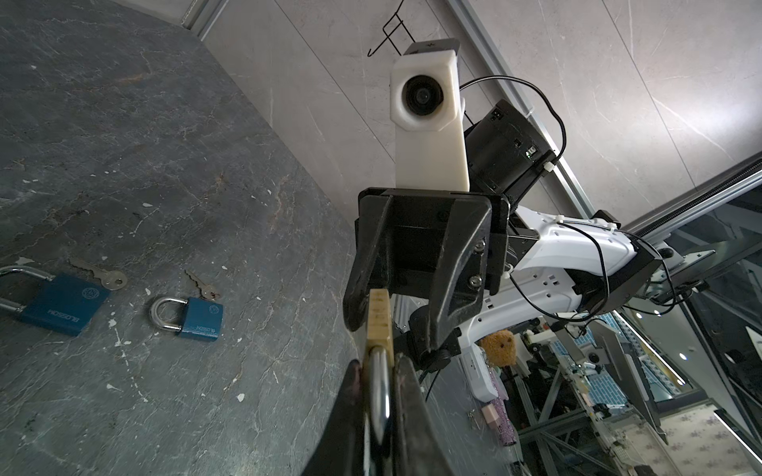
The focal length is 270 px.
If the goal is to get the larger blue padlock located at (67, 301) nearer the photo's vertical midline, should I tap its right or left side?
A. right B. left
B. left
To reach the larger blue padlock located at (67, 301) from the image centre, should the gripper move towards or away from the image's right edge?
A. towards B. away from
B. away from
